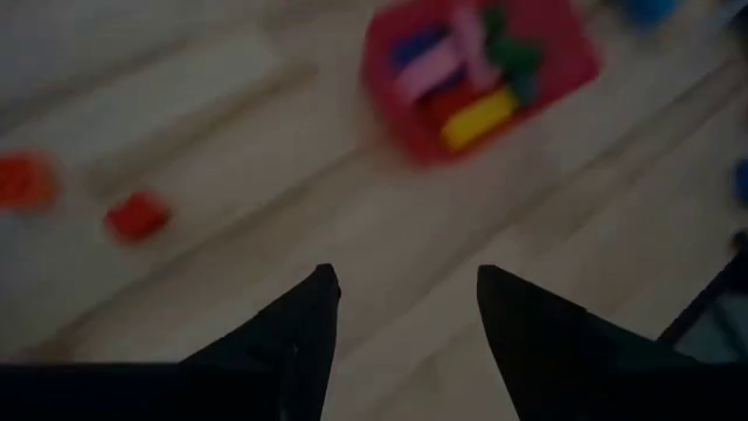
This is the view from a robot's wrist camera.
Edge to edge, how wide is the yellow block seen at (486, 112)? (in metres) Answer in JSON.
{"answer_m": 0.026}

Tell me how far into the scene the yellow block seen at (486, 112) sits, measured from the camera. (in metres) Answer in JSON.
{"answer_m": 0.344}

